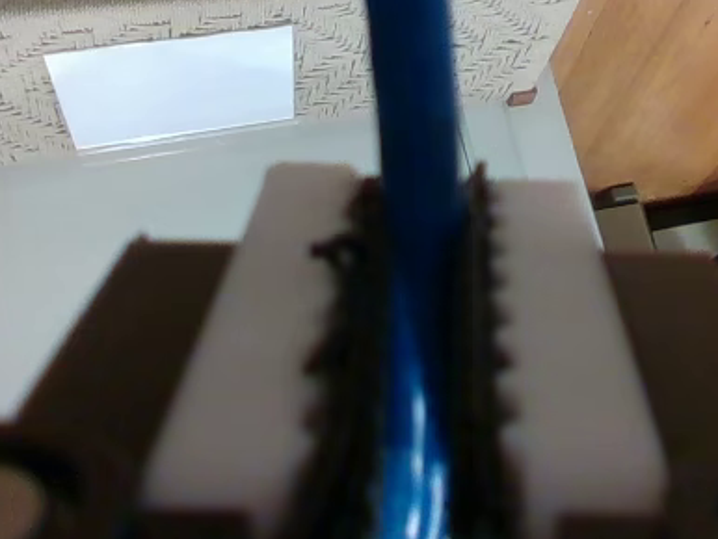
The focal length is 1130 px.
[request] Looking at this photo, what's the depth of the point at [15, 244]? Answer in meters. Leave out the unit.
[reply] 1.75
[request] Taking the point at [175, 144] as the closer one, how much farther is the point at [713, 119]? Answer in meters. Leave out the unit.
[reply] 1.50
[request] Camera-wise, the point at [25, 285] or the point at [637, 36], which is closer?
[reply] point at [25, 285]
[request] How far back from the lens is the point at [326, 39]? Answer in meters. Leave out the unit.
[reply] 1.61
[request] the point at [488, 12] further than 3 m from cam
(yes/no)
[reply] No
